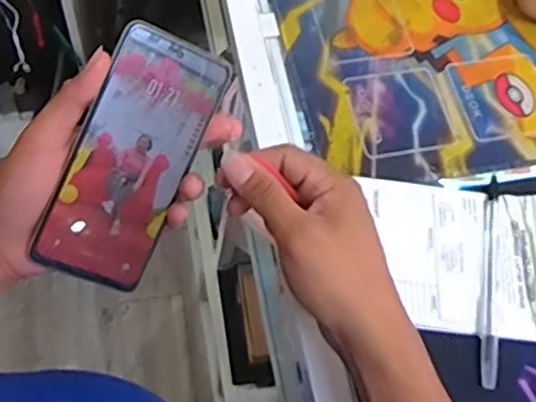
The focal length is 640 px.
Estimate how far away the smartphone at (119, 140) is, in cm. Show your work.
Edges: (182, 38), (74, 276)
Physical size across the line of sight ≈ 16.4 cm
Apparent size = √((182 − 74)² + (276 − 38)²) = 261 px
Depth = focal length × physical size / apparent size = 640 × 16.4 / 261 = 40.2 cm
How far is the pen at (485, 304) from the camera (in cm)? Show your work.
Edges: (486, 197), (489, 390)
Physical size across the line of sight ≈ 13.7 cm
Apparent size = √((489 − 486)² + (390 − 197)²) = 193 px
Depth = focal length × physical size / apparent size = 640 × 13.7 / 193 = 45.4 cm
